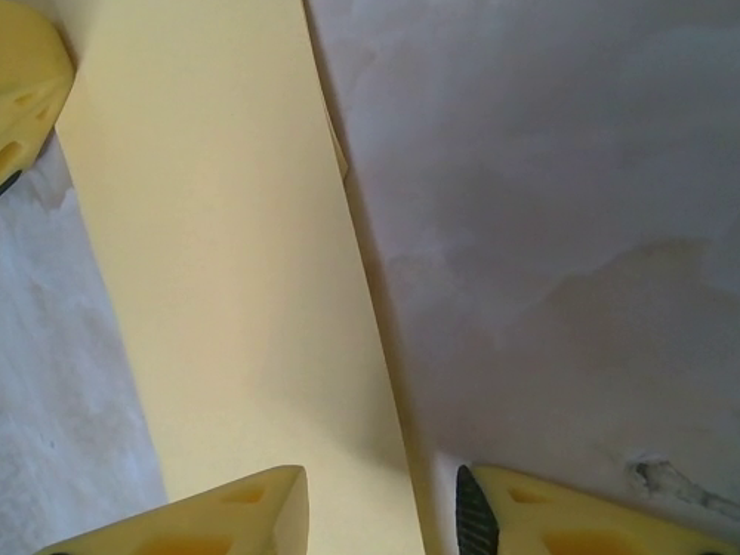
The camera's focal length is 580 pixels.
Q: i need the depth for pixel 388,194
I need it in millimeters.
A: 87 millimeters
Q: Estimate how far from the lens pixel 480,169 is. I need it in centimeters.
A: 7.6 centimeters
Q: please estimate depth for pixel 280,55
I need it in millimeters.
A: 93 millimeters
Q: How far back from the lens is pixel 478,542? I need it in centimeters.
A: 8.1 centimeters
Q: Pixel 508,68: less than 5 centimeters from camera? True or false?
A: false
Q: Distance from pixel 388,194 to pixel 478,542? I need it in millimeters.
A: 51 millimeters
